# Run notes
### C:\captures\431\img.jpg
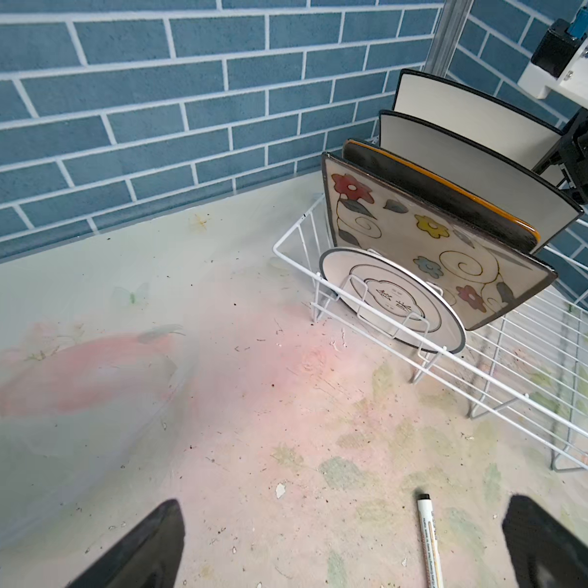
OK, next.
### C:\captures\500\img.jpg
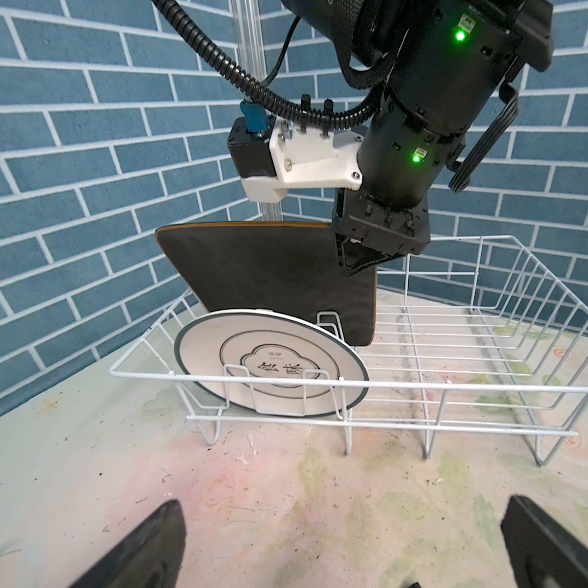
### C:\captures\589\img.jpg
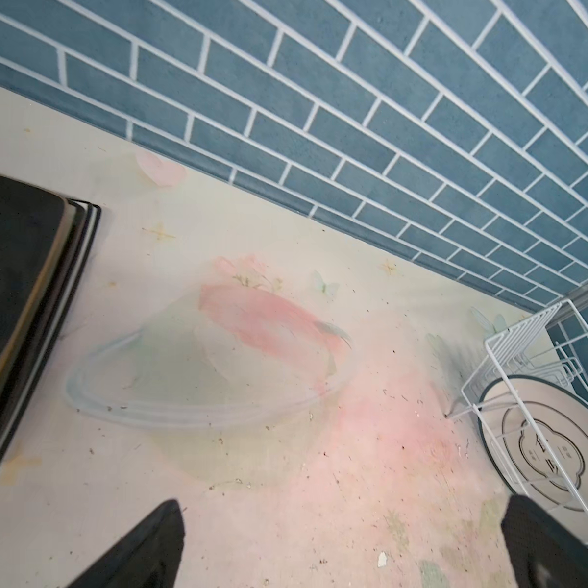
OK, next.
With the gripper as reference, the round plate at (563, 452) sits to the right.
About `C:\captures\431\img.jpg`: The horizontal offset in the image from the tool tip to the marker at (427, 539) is 8.7 cm to the right.
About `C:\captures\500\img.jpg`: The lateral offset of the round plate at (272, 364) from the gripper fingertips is 6.3 cm to the left.
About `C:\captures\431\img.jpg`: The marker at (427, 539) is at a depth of 32.9 cm.
